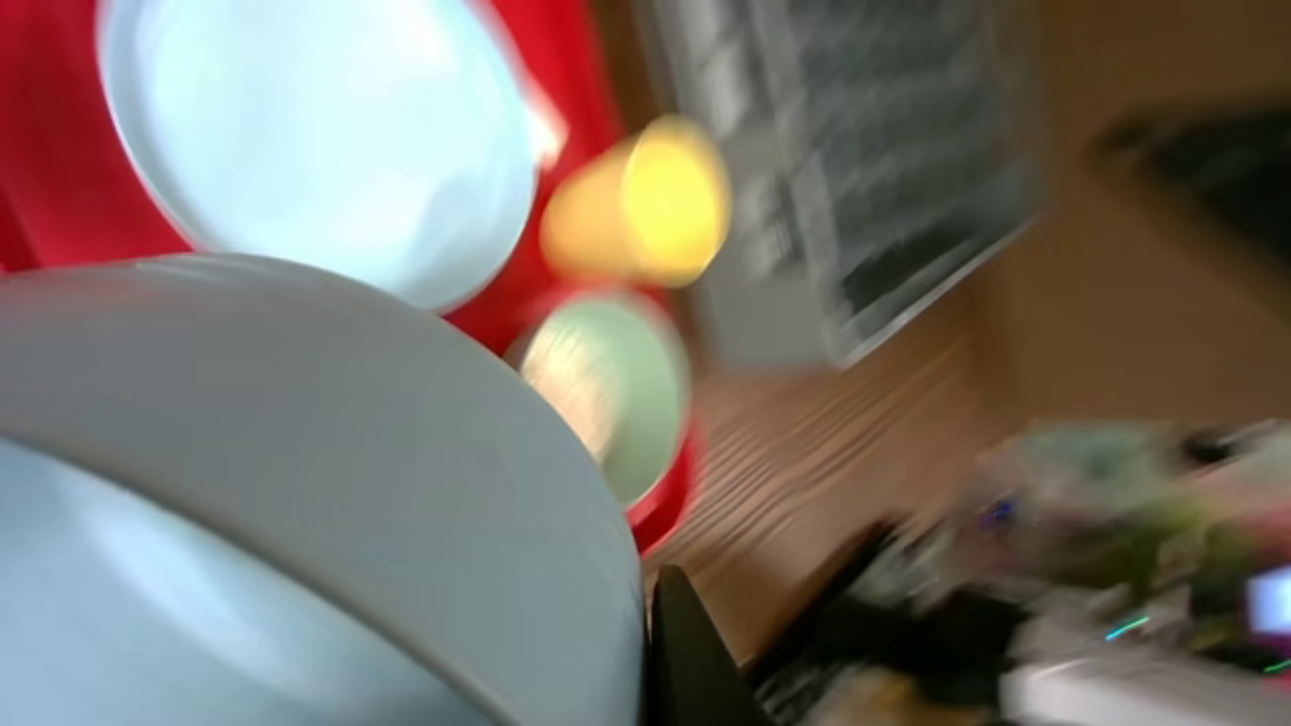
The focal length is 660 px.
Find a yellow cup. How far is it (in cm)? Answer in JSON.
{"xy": [638, 210], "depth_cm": 31.8}
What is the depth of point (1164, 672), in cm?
40.1
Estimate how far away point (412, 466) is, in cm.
6.2
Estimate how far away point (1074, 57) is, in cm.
69.1
